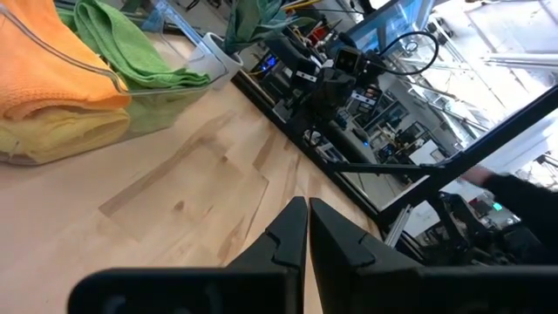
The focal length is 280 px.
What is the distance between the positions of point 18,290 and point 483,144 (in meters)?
0.823

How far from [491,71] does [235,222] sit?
4469 mm

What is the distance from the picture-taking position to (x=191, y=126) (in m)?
0.331

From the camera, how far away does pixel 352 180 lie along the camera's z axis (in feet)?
2.084

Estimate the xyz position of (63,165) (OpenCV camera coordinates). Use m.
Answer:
(-0.151, 0.004, 0.194)

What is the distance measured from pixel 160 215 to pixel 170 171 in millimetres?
50

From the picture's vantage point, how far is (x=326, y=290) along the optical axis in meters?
0.079

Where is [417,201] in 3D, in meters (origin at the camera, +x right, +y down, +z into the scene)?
(0.369, 0.115, 0.763)

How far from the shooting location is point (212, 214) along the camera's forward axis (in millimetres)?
271

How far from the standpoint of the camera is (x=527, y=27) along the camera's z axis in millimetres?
3145

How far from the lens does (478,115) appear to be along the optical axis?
3734 millimetres

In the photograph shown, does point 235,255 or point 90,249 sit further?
point 235,255

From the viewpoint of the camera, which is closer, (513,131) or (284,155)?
(284,155)

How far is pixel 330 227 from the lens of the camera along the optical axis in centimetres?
7.9

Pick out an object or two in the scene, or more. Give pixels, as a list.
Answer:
- yellow towel (60, 135)

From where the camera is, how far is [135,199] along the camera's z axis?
219mm

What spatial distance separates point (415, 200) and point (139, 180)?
72.9 centimetres

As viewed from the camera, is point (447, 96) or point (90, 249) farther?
point (447, 96)
